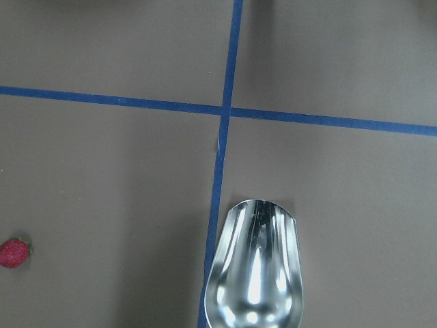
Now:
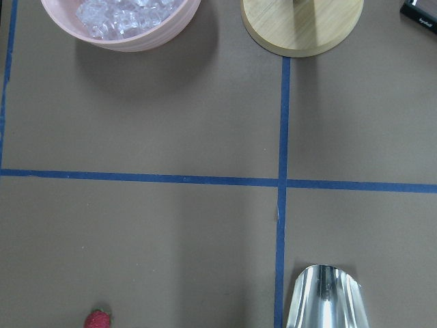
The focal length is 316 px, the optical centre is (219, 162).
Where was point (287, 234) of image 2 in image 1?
[226, 166]
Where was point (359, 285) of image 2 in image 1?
[294, 222]
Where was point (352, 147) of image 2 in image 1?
[303, 76]
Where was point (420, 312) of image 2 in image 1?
[355, 253]
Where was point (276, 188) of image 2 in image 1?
[219, 116]
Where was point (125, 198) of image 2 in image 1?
[52, 118]
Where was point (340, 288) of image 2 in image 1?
[274, 225]
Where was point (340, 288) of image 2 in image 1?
[274, 224]
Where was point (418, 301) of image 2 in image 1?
[354, 241]
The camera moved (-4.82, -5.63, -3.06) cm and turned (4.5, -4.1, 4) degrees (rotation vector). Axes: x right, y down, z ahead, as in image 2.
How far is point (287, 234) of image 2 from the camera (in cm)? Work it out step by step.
In image 1: (226, 166)
Lens distortion: small
Without the rotation = (226, 166) rotated by (-4.5, 4.1, -4) degrees = (250, 190)
Disparity in y = 190 - 234 = -44 px
Pixels from centre = 190 - 162 = 28 px
Depth = (focal length * move down - pixels from centre * move ahead) / disparity = (316 * (-5.63) - 28 * (-3.06)) / (-44) = (-1779.08 - (-85.68)) / (-44) = -1693.4 / (-44) = 38.5 cm
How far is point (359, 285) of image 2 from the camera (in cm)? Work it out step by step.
In image 1: (294, 222)
Lens distortion: small
Without the rotation = (294, 222) rotated by (-4.5, 4.1, -4) degrees = (325, 243)
Disparity in y = 243 - 285 = -42 px
Pixels from centre = 243 - 162 = 81 px
Depth = (focal length * move down - pixels from centre * move ahead) / disparity = (316 * (-5.63) - 81 * (-3.06)) / (-42) = (-1779.08 - (-247.86)) / (-42) = -1531.22 / (-42) = 36.5 cm
